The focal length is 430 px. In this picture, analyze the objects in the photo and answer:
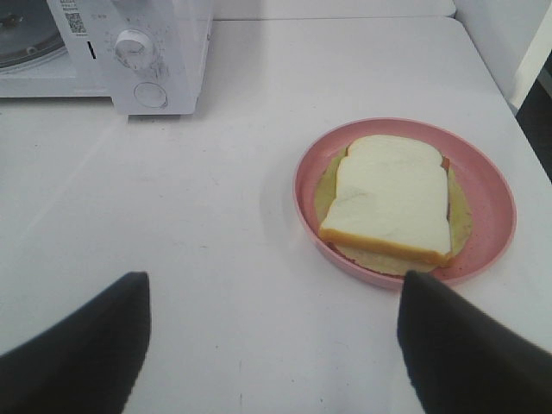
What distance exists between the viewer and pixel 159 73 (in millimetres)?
473

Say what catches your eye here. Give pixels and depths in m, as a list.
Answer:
- round pink plate [492, 185]: 0.438 m
- sandwich [392, 196]: 0.392 m

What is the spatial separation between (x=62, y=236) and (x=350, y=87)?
39.1 centimetres

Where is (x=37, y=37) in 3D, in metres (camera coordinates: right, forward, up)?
(-0.299, 0.546, 0.192)

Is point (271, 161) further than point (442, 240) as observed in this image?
Yes

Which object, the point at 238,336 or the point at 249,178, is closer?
the point at 238,336

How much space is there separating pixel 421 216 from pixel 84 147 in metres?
0.383

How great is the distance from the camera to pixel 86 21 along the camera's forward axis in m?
0.426

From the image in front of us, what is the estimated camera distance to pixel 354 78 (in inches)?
23.38

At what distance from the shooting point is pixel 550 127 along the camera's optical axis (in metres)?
1.590

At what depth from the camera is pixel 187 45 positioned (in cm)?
47.7

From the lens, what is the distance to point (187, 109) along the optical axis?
51.4cm

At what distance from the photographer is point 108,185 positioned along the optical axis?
472 millimetres

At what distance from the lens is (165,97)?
1.634 ft

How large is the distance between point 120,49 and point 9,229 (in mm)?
212

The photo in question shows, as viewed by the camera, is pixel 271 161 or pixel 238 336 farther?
pixel 271 161

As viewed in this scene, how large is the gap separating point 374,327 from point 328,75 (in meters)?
0.358

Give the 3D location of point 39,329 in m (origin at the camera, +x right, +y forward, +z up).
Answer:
(-0.201, 0.370, -0.119)
